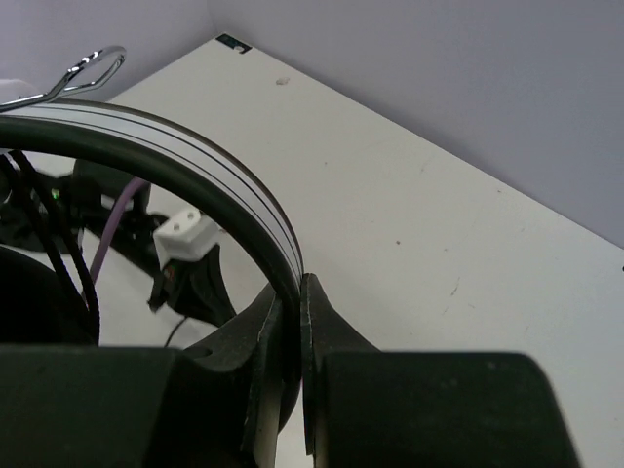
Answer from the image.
Which is farther away in this picture, point [291, 15] or point [276, 283]? point [291, 15]
farther from camera: point [30, 43] or point [569, 364]? point [30, 43]
Order point [382, 394] and point [391, 49] by distance to the camera: which is closest? point [382, 394]
